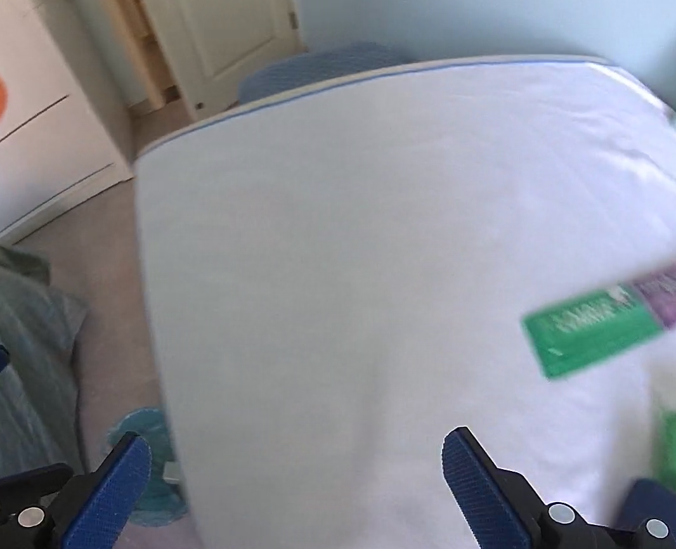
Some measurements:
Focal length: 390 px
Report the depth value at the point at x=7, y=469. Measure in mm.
Depth: 525mm.
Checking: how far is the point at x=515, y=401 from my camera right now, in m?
It's 0.185m away.
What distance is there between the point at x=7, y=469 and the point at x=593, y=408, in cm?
About 97.0cm, straight-line.
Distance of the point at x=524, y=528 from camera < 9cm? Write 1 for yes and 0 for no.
1
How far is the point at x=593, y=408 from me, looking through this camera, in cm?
The camera is 17.8cm from the point at x=593, y=408.
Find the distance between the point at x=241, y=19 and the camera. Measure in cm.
The point at x=241, y=19 sits about 150.0cm away.
